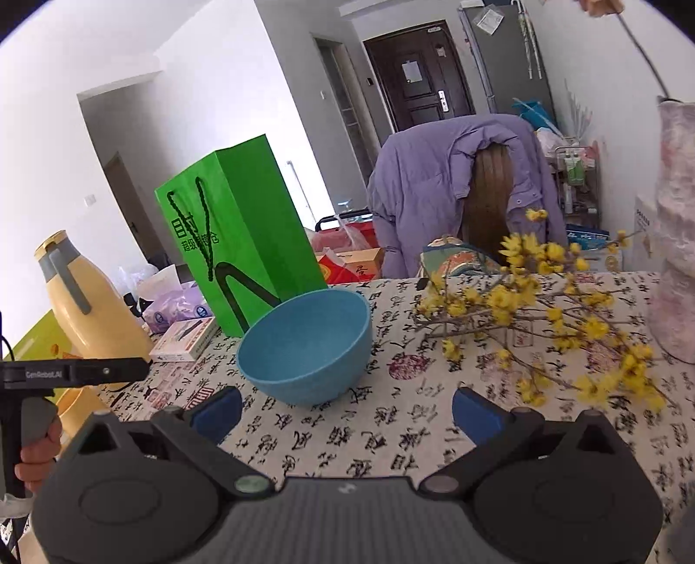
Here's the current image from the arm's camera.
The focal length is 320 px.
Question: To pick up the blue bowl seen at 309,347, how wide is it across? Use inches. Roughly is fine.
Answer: 5

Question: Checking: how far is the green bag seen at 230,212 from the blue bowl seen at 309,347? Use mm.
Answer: 185

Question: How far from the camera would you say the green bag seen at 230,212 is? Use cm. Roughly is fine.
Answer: 34

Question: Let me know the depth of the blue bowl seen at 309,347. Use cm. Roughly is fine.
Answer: 38

